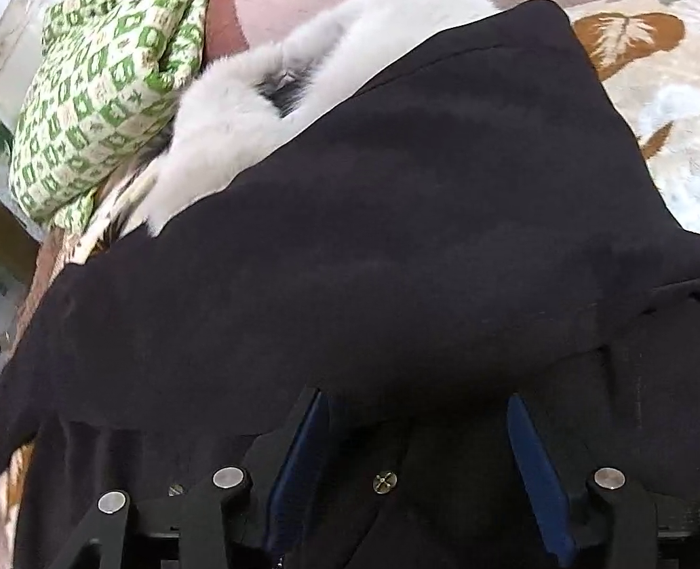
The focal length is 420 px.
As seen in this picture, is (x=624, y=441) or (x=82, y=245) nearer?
(x=624, y=441)

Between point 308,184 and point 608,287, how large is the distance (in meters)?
0.143

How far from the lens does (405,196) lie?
0.178 metres

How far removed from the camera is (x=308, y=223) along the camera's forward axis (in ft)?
0.637

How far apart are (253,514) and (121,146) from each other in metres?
0.595

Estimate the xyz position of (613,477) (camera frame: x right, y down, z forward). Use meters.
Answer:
(0.052, 0.040, 0.066)

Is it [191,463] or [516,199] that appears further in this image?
[191,463]

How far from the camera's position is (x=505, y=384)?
0.134m

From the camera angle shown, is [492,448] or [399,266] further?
[399,266]

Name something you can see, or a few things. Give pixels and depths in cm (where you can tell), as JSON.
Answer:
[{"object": "large dark navy coat", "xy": [426, 241], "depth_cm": 16.7}, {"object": "pale grey fur collar", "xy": [304, 91]}]

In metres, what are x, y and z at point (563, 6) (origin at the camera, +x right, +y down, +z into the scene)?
(0.227, -0.322, 0.352)

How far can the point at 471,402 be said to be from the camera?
0.138m

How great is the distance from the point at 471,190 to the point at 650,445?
0.398ft

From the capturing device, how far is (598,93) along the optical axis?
171 mm

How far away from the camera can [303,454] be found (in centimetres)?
9.6

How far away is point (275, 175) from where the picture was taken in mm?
215

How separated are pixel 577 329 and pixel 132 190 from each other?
591 mm

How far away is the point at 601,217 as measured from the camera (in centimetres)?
14.1
